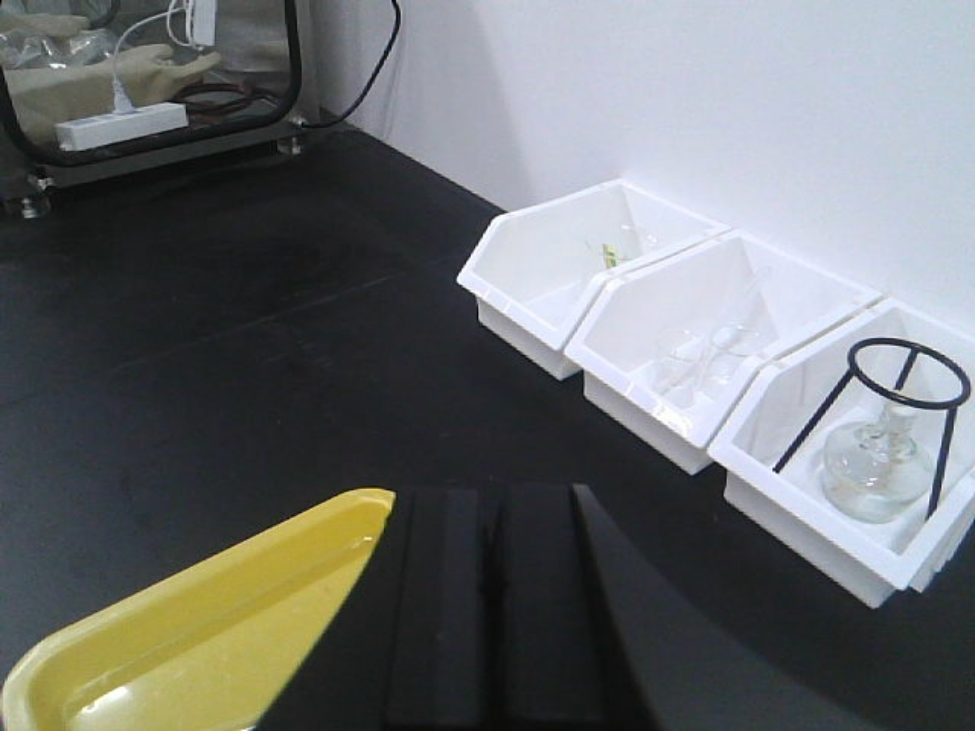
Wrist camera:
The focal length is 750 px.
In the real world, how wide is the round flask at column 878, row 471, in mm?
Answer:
I'd put it at 77 mm.
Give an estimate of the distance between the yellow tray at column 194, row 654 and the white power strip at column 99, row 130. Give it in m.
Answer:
The distance is about 0.788 m.
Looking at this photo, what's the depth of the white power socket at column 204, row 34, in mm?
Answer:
Estimated at 1008 mm.
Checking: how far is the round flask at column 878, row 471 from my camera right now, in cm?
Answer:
Close to 57.9 cm.
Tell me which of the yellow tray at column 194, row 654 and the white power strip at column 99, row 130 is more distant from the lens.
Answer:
The white power strip.
